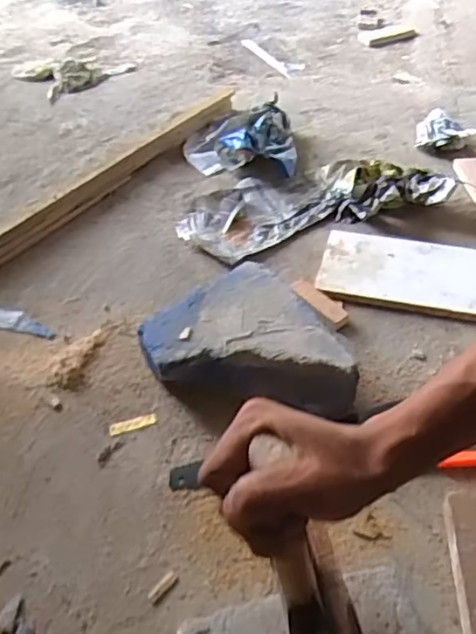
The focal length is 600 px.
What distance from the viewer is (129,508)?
0.697 m

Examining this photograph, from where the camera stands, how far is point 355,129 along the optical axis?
3.877 ft

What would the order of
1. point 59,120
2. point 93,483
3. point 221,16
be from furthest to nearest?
point 221,16 → point 59,120 → point 93,483

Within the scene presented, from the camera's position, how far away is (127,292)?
0.921 metres

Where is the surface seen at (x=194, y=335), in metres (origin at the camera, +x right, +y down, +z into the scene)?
(-0.053, 0.022, 0.755)

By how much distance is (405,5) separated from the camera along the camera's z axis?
1.744 m

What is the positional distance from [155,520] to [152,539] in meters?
0.020

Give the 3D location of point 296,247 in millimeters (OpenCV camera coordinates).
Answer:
(95, -113, 951)

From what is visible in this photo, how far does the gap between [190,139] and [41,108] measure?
1.219 feet

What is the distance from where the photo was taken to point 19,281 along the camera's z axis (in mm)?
955

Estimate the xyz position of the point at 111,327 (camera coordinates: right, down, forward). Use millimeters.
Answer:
(-178, 13, 874)

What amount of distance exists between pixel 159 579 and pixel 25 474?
0.690 ft

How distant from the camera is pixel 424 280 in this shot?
85.9 cm

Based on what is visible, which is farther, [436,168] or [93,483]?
[436,168]

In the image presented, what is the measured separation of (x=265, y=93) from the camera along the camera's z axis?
1273 millimetres

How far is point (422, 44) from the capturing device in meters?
1.540

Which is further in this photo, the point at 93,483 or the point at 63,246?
the point at 63,246

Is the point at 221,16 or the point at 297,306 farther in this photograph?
the point at 221,16

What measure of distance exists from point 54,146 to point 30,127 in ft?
0.340

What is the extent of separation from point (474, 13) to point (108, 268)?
1.381 metres

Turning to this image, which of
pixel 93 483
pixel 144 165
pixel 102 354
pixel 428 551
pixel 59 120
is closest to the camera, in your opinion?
pixel 428 551

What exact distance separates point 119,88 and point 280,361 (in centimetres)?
88.9

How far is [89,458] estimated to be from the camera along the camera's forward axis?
0.744m
